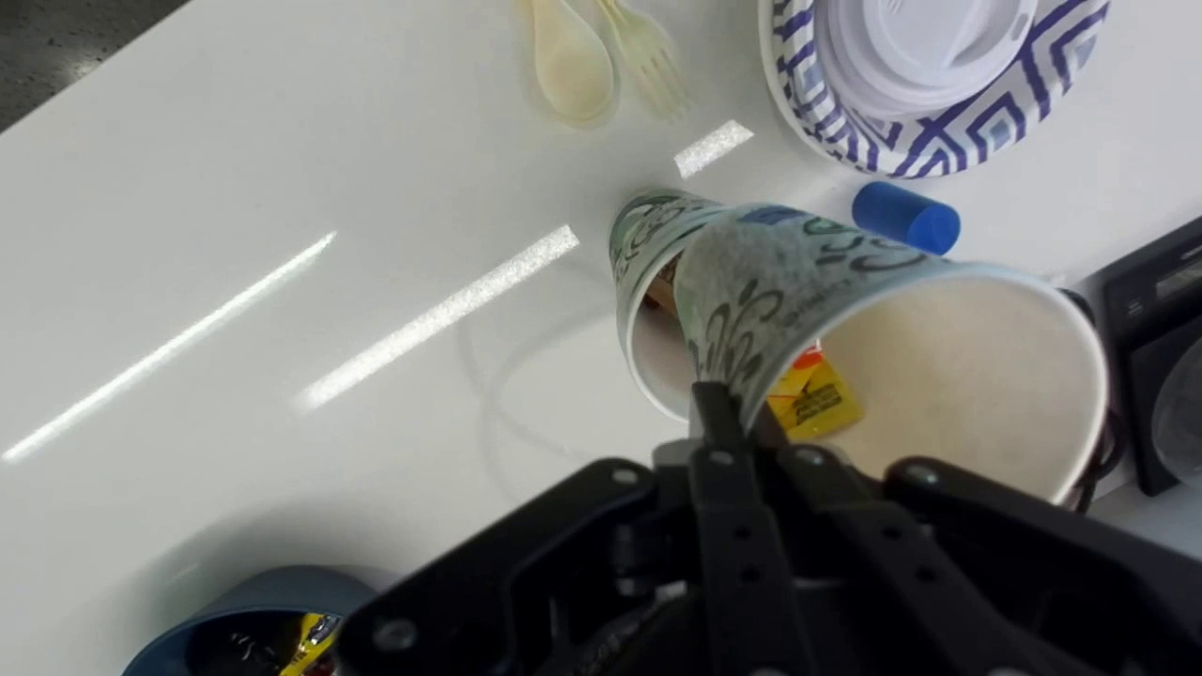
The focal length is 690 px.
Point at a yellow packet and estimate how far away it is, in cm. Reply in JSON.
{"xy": [811, 402], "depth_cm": 22.5}
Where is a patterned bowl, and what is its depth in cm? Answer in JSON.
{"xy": [928, 146], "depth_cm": 32.6}
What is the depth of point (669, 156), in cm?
37.1
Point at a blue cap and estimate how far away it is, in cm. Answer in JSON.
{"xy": [899, 214], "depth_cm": 35.7}
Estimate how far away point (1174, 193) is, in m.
0.426
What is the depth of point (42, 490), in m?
0.396
